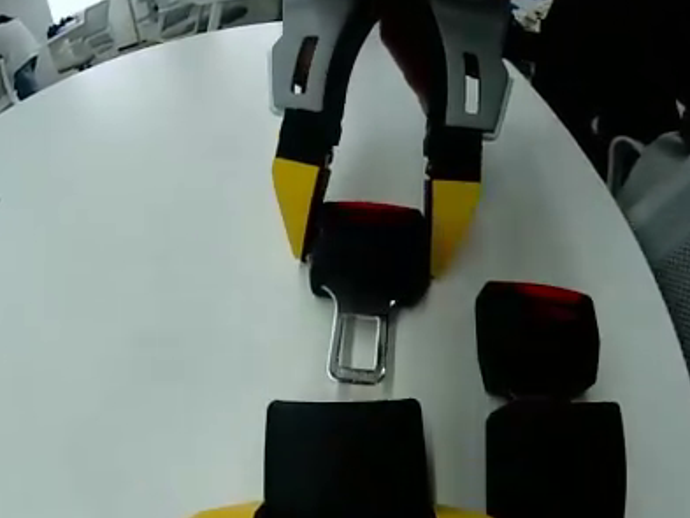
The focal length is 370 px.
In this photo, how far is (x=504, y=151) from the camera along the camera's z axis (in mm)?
259

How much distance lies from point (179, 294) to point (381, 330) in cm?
10.3

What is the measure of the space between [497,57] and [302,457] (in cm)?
17.1

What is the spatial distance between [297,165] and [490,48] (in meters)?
0.10

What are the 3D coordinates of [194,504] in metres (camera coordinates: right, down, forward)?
(-0.060, 0.093, 0.113)

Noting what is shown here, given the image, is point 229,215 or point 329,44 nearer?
point 329,44

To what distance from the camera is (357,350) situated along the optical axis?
0.16m

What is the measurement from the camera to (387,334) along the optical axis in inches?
6.20

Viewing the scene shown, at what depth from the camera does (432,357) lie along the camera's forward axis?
0.508 feet

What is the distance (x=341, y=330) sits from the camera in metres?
0.16

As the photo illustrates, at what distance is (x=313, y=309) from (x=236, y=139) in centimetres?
16.3

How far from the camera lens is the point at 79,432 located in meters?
0.13

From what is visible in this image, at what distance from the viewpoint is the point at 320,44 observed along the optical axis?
0.472ft

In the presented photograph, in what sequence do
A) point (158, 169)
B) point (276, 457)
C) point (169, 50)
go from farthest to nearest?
1. point (169, 50)
2. point (158, 169)
3. point (276, 457)

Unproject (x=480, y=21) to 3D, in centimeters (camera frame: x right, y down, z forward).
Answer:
(5.6, -10.4, 12.9)

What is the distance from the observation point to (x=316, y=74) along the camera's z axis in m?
0.15

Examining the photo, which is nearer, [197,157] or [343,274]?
[343,274]

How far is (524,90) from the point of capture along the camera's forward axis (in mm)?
346

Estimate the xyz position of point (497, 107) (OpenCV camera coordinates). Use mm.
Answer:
(65, -68, 144)

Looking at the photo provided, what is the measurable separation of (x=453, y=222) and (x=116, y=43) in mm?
3668

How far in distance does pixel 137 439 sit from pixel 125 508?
3.2 centimetres

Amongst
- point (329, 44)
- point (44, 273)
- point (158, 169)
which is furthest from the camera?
point (158, 169)

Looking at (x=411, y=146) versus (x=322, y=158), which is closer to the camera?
(x=322, y=158)
